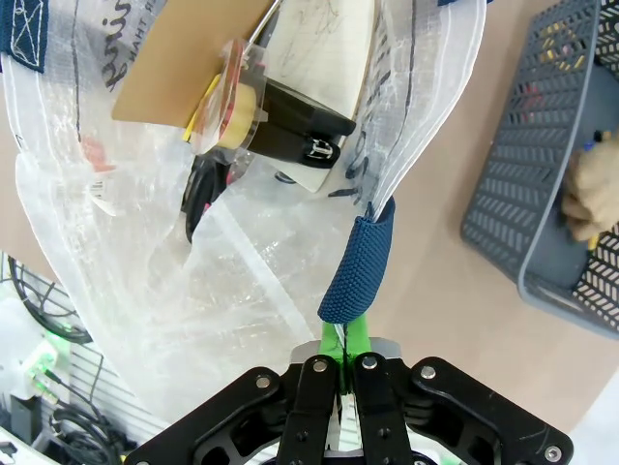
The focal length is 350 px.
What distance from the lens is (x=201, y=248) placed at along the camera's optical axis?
0.292 m

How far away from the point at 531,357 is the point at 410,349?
17.5 centimetres

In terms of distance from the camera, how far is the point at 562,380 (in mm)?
376

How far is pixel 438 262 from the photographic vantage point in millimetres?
335

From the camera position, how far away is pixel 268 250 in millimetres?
299

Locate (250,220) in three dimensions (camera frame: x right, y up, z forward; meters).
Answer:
(-0.053, 0.015, 0.292)

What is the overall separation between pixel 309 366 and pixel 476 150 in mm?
297

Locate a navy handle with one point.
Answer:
[357,272]

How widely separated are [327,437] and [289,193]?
22.5 cm

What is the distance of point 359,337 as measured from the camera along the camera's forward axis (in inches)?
4.66

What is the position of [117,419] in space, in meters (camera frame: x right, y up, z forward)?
(-0.426, -0.392, 0.607)

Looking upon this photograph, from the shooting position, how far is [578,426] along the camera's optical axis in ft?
1.316

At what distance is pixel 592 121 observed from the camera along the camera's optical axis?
30.4cm

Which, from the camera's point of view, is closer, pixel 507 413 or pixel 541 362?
pixel 507 413

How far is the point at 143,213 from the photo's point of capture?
0.881 ft

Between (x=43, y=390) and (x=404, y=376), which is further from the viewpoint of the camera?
(x=43, y=390)

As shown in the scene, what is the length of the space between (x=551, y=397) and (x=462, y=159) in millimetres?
361

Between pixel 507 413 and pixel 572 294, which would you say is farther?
pixel 572 294
